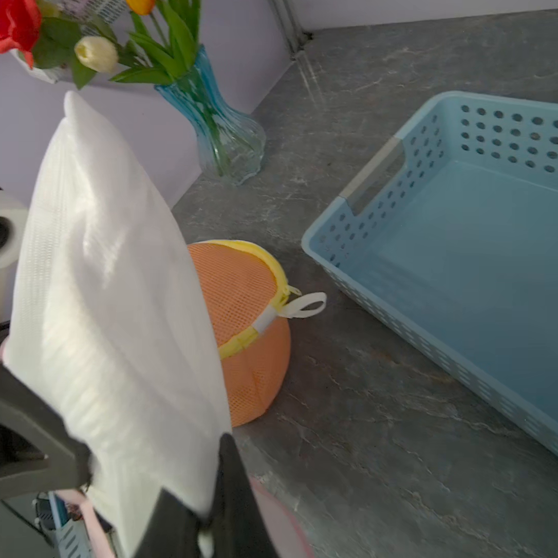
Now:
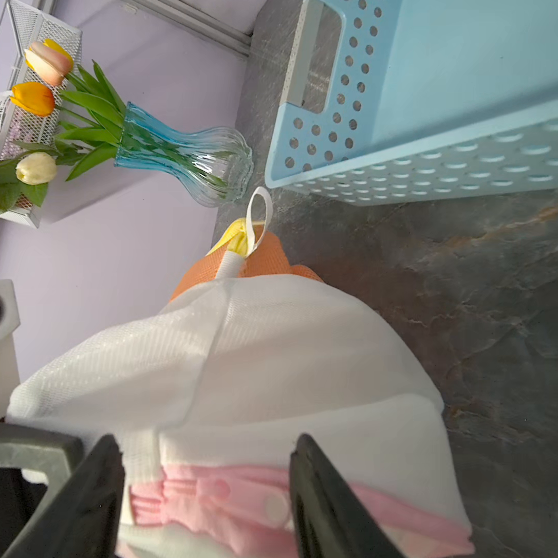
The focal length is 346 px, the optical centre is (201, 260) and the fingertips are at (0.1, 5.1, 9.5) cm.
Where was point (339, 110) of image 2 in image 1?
[365, 222]
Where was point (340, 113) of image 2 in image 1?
[364, 223]
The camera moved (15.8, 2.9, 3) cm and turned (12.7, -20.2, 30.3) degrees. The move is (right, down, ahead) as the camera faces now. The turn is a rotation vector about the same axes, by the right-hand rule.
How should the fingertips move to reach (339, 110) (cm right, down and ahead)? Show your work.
In image 1: (365, 222)
Lens distortion: small
Without the rotation = (365, 222) rotated by (-12.7, 20.2, -30.3) degrees = (502, 164)
Parallax in x = 502 - 339 = 163 px
Pixels from centre = 502 - 201 = 301 px
Depth = (focal length * move right - pixels from centre * move ahead) / parallax = (346 * 15.8 - 301 * 3) / 163 = (5466.8 - 903) / 163 = 4563.8 / 163 = 28.0 cm
Right of the camera ≈ 11.2 cm
Down from the camera ≈ -11.3 cm
From the fingertips = (right, down, depth) - fingertips = (11.2, -11.3, 28.0) - (0.1, 5.1, 9.5) = (11.1, -16.4, 18.5) cm
Between the fingers? no
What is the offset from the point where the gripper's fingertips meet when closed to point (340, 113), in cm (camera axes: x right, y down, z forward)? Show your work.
In image 1: (364, 223)
Lens distortion: small
Without the rotation = (364, 223) rotated by (-12.7, 20.2, -30.3) degrees = (502, 166)
Parallax in x = 502 - 340 = 162 px
Pixels from centre = 502 - 201 = 301 px
Depth = (focal length * move right - pixels from centre * move ahead) / parallax = (346 * 15.8 - 301 * 3) / 162 = (5466.8 - 903) / 162 = 4563.8 / 162 = 28.2 cm
Right of the camera ≈ 11.3 cm
Down from the camera ≈ -11.1 cm
From the fingertips = (right, down, depth) - fingertips = (11.3, -11.1, 28.2) - (0.1, 5.1, 9.5) = (11.2, -16.2, 18.7) cm
Between the fingers? no
